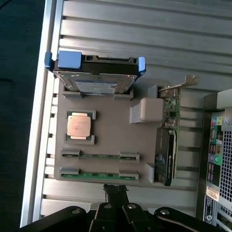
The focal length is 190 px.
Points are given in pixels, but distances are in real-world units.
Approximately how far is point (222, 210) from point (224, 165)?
0.291 ft

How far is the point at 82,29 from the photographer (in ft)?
1.268

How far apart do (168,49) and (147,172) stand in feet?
0.824

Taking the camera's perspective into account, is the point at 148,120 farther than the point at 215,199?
No

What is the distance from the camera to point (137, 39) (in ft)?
1.294

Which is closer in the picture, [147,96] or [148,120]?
[148,120]

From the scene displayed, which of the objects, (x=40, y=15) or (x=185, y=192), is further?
(x=40, y=15)

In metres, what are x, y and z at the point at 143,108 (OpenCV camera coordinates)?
(0.034, -0.009, 0.238)

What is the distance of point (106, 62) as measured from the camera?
0.226 m

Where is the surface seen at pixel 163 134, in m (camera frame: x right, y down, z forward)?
(0.078, 0.031, 0.322)

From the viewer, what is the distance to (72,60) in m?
0.218

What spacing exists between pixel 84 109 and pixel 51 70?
0.481 ft

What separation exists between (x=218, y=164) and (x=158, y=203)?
13.4cm

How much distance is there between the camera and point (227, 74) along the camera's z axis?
1.325ft

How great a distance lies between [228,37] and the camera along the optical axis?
40.9 cm

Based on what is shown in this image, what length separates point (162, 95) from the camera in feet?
1.110

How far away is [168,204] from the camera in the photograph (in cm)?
37.8
